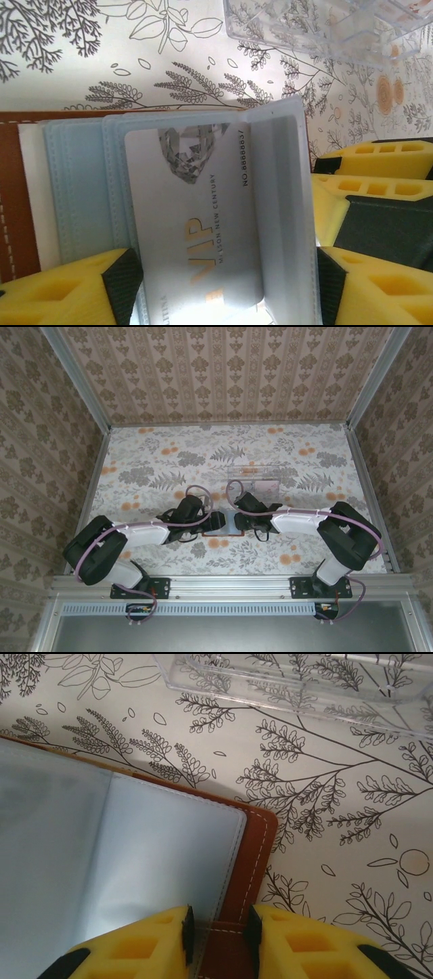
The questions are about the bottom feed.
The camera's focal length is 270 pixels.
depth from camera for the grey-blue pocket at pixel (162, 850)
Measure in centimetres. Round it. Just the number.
10
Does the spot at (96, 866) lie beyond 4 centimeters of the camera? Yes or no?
Yes.
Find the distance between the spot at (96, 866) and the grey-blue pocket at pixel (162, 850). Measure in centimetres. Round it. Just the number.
3
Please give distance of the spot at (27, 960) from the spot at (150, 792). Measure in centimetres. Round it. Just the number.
9
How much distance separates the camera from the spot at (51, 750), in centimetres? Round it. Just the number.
11
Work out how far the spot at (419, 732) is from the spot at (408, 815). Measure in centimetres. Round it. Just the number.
3
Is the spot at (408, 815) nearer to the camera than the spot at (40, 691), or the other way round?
spot at (408, 815)
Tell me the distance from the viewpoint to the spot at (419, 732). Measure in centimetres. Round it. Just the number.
9
